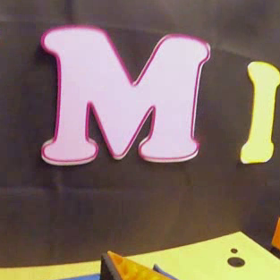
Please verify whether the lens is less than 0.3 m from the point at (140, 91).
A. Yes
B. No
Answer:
B.
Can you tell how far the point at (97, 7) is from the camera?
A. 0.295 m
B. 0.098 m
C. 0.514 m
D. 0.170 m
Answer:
C.
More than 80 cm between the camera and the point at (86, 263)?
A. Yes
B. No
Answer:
B.
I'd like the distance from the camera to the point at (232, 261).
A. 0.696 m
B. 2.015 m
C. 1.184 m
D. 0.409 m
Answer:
A.
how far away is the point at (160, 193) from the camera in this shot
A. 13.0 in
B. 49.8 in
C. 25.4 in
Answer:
C.
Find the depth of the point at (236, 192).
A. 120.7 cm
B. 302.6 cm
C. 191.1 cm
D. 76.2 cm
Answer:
D.
